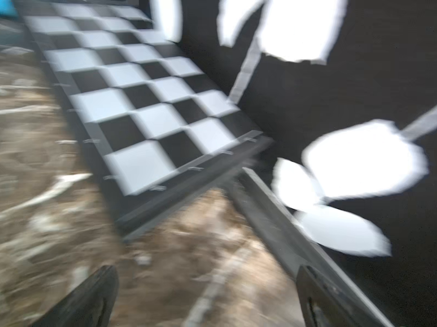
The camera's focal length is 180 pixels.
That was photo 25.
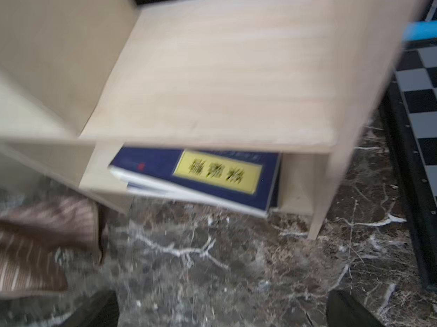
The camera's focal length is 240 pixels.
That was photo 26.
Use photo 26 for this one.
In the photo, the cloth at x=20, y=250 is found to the left of the gripper.
